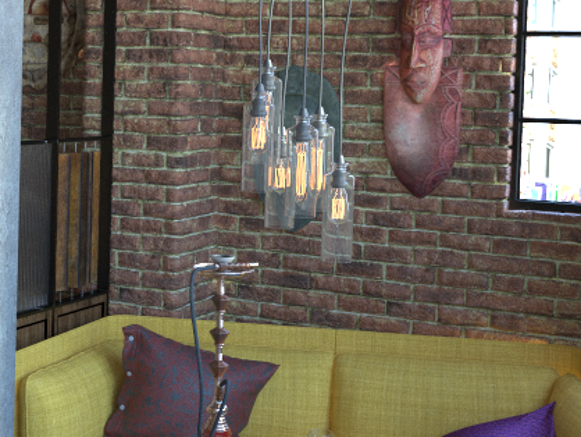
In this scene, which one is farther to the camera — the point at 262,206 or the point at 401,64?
the point at 262,206

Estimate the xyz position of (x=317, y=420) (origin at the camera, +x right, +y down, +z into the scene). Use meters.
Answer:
(0.09, 0.70, 4.37)

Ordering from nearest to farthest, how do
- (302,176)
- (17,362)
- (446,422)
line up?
1. (302,176)
2. (17,362)
3. (446,422)

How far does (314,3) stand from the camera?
4.69 metres

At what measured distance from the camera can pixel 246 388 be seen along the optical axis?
4235mm

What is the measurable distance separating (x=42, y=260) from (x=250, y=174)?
152 cm

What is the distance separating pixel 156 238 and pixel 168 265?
11 centimetres

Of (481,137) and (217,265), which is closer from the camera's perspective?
(217,265)

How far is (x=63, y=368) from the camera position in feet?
13.3

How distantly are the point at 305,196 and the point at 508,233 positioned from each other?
65.1 inches

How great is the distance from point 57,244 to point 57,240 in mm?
15

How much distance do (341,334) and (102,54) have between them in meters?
1.38

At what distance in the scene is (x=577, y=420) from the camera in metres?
4.00

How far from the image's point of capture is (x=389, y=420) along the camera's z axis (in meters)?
4.32

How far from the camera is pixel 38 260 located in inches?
168

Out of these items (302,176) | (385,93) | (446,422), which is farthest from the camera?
(385,93)

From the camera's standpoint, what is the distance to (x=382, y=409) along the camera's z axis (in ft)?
14.2

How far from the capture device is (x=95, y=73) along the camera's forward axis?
466 cm

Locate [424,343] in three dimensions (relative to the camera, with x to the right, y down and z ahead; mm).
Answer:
(471, 440, 4501)

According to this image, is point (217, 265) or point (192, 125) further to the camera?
point (192, 125)

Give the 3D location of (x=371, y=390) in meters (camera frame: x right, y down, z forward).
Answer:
(0.27, 0.59, 4.35)

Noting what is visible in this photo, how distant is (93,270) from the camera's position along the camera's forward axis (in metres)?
4.63

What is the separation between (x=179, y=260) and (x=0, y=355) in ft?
3.55
